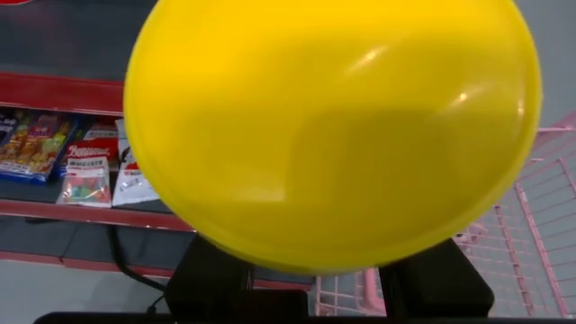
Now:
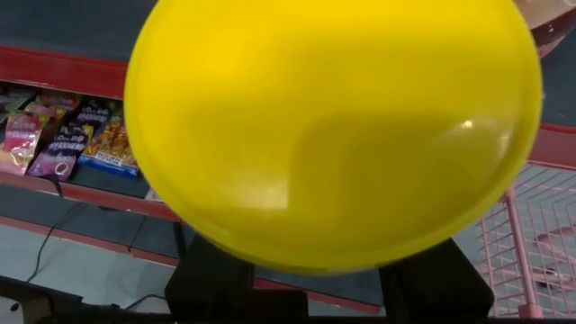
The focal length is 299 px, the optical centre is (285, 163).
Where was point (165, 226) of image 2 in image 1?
[98, 232]
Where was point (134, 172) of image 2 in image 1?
[43, 178]
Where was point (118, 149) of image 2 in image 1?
[25, 158]
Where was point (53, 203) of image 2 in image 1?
out of view
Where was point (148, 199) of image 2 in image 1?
[60, 203]
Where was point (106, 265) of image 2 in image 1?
[38, 279]
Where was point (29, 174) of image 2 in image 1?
out of view
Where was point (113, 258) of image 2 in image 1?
[46, 271]
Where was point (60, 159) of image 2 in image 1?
out of view
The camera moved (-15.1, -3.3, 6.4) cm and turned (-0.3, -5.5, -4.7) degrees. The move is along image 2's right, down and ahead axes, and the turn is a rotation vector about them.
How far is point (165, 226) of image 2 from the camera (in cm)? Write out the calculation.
In image 1: (98, 232)
Lens distortion: small
Corrected for the turn = (98, 232) rotated by (0.3, 5.5, 4.7) degrees = (131, 213)
Shift in x = 131 - 165 = -34 px
Pixels from centre = 131 - 285 = -154 px
Depth = (focal length * move right - pixels from centre * move ahead) / shift = (299 * (-15.1) - (-154) * 6.4) / (-34) = (-4514.9 - (-985.6)) / (-34) = -3529.3 / (-34) = 103.8 cm
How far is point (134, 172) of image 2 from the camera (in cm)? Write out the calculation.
In image 1: (43, 178)
Lens distortion: small
Corrected for the turn = (43, 178) rotated by (0.3, 5.5, 4.7) degrees = (87, 158)
Shift in x = 87 - 134 = -47 px
Pixels from centre = 87 - 285 = -198 px
Depth = (focal length * move right - pixels from centre * move ahead) / shift = (299 * (-15.1) - (-198) * 6.4) / (-47) = (-4514.9 - (-1267.2)) / (-47) = -3247.7 / (-47) = 69.1 cm
